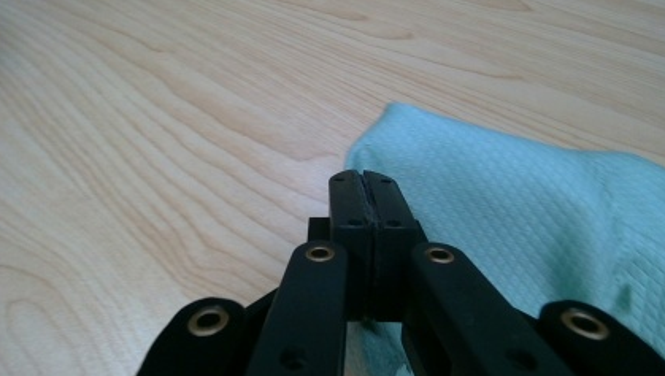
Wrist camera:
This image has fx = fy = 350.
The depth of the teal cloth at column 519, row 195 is 11 cm.
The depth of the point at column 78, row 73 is 20 cm.
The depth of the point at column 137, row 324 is 12 cm.
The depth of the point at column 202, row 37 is 22 cm.
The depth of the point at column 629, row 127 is 16 cm.
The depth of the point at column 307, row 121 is 17 cm.
